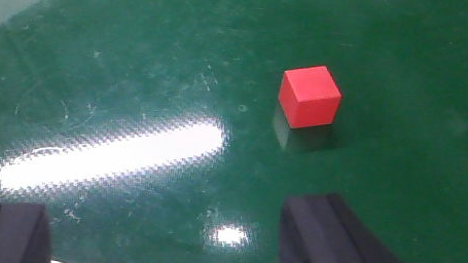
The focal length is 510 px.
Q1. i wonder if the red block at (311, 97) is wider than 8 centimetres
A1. No.

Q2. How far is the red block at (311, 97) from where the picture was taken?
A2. Depth: 39.6 centimetres.

